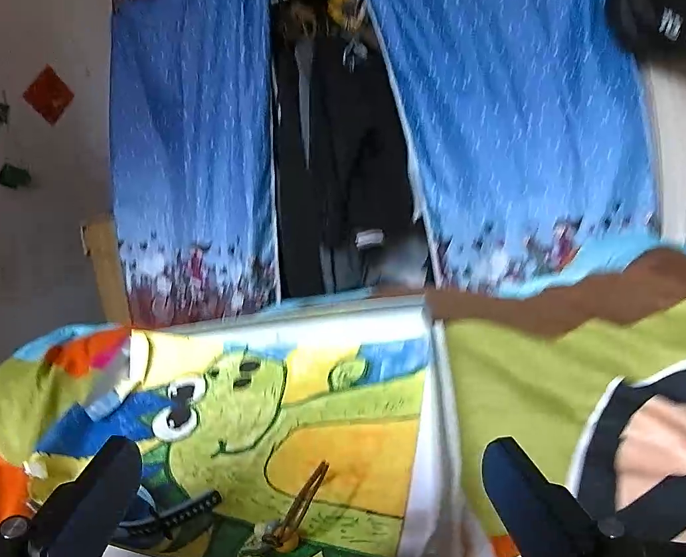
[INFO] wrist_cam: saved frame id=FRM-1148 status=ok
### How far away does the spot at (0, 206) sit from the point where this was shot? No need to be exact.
approximately 159 cm

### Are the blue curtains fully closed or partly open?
Partly open

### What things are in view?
Curtains, hanging dark clothes, cartoon picture, colorful bedding, gripper fingers

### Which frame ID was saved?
The saved frame ID was FRM-1148.

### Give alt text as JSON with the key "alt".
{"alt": "A green cartoon creature picture on colorful bedding, with blue curtains and dark clothes behind"}

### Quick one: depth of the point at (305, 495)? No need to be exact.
approximately 25 cm

